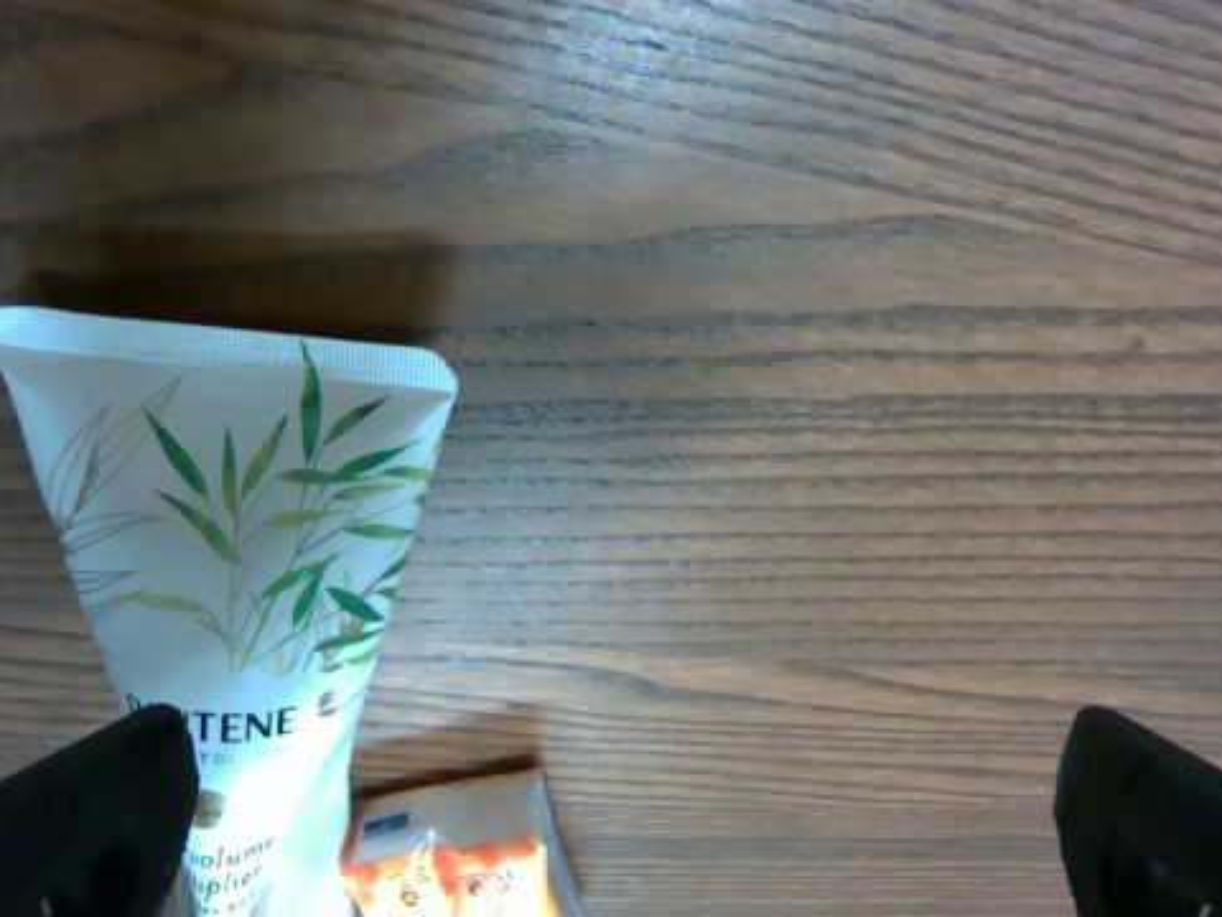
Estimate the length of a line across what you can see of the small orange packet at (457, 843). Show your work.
True size ≈ 5.2 cm
Opposite edges: (350, 843), (556, 843)
Size in pixels = 556 − 350 = 206 px
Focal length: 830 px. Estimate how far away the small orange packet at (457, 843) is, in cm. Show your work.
Distance = focal length × true size ÷ size in pixels = 830 × 5.2 ÷ 206 = 21.0 cm
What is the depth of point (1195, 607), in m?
0.24
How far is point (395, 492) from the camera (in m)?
0.15
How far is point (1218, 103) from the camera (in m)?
0.16
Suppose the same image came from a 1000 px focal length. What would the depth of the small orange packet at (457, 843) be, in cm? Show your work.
Distance = focal length × true size ÷ size in pixels = 1000 × 5.2 ÷ 206 = 25.2 cm
